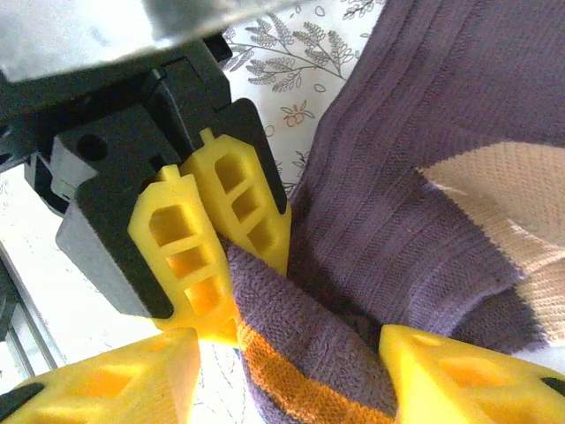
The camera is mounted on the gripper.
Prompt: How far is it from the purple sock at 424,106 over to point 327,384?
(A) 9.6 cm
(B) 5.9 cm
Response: A

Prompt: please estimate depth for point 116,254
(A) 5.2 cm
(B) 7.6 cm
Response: B

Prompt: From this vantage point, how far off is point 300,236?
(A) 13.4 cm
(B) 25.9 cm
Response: A

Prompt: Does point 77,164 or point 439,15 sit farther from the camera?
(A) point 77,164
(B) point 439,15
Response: B

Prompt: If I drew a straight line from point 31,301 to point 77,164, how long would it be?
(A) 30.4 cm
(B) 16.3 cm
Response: A

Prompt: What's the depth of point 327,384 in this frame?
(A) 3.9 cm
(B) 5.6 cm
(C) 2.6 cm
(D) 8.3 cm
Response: D

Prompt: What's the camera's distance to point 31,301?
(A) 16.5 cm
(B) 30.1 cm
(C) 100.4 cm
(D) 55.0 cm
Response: B

